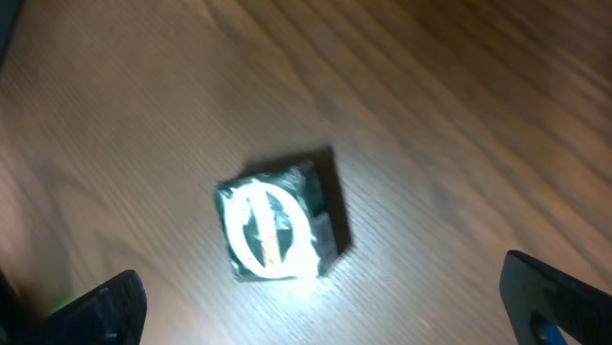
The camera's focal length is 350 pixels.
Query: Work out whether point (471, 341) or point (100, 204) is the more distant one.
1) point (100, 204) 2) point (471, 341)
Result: 1
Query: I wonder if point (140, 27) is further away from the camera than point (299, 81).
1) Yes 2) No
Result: 1
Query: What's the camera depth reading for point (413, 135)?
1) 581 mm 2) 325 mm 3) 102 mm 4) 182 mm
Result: 4
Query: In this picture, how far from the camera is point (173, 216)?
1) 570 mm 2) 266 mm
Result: 2
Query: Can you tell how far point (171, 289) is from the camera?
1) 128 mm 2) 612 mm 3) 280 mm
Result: 3
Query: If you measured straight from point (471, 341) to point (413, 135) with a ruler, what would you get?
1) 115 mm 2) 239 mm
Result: 1
